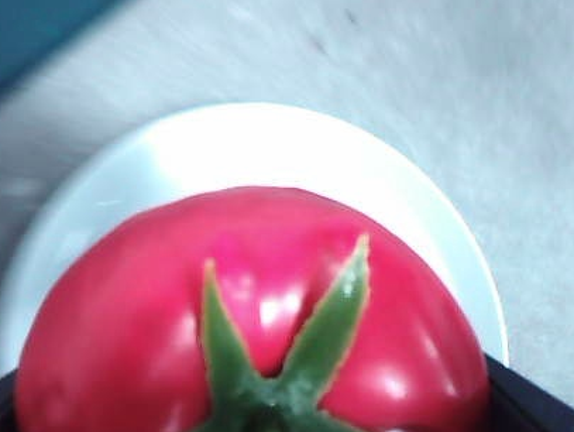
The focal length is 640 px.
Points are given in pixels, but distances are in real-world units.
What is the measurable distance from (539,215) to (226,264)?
0.774 feet

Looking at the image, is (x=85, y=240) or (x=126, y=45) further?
(x=126, y=45)

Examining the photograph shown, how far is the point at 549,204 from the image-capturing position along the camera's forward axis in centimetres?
30.4

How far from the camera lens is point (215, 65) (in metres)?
0.290

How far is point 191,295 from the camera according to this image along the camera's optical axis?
0.098 meters

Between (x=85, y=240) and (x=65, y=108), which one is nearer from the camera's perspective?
(x=85, y=240)

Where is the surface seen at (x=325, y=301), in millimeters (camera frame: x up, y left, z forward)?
(-13, -6, 98)

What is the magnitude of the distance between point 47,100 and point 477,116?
0.197 m

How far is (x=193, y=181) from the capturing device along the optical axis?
0.264 meters

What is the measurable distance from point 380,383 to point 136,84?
0.705 ft

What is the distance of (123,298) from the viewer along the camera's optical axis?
0.327 ft

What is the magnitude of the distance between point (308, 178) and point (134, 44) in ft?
0.324

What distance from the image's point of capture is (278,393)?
0.093m

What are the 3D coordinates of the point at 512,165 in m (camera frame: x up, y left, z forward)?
(0.024, -0.106, 0.306)

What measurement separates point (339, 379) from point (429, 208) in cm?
18.5

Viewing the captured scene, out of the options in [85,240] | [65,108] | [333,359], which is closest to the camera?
[333,359]

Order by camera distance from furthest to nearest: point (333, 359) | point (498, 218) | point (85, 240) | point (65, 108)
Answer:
point (498, 218), point (65, 108), point (85, 240), point (333, 359)

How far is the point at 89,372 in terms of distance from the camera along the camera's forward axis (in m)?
0.096

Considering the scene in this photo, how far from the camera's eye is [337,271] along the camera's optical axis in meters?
0.102

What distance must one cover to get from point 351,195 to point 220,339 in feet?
0.619

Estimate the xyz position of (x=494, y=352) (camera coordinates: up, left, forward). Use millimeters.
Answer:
(-54, -82, 260)

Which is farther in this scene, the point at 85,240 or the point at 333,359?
the point at 85,240

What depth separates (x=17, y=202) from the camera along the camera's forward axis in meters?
0.252
